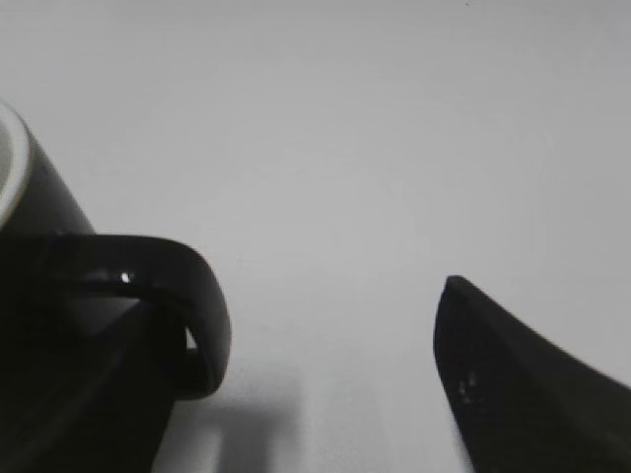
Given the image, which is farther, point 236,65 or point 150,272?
point 236,65

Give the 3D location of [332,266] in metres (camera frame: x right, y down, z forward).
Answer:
(0.006, 0.018, 0.179)

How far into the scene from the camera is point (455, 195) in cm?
20.6

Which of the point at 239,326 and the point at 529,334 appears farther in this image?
the point at 239,326

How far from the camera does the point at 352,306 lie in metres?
0.168

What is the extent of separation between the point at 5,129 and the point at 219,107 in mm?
151

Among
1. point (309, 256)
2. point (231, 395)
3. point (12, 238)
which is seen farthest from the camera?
point (309, 256)

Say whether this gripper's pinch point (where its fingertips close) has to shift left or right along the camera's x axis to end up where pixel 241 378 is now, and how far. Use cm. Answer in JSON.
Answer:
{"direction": "left", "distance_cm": 2.2}

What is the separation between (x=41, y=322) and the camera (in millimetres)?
93

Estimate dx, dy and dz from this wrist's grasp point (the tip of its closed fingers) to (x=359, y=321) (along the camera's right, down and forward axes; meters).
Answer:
(0.015, 0.010, 0.043)

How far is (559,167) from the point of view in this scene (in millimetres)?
221

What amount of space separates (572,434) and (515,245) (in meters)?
0.131

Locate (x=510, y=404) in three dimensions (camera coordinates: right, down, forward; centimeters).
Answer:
(3.3, 3.2, 8.5)

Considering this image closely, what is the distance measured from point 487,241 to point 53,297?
15.2 cm

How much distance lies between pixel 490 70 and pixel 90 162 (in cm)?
21.6

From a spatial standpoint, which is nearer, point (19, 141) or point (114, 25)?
point (19, 141)

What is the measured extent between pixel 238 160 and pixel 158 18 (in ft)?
0.483

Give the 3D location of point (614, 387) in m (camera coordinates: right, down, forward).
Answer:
(0.046, 0.026, 0.076)

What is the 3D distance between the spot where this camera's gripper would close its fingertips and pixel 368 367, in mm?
42

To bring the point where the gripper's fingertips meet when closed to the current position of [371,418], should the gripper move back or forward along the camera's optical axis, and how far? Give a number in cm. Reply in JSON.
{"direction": "forward", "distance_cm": 2.1}

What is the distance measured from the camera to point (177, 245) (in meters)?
0.093

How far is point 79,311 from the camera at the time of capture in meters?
0.102

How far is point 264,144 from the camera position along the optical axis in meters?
0.226

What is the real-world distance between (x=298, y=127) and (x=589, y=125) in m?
0.145

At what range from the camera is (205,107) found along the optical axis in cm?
24.3

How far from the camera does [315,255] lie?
7.16 inches

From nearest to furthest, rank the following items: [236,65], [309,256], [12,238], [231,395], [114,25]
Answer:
[12,238] → [231,395] → [309,256] → [236,65] → [114,25]
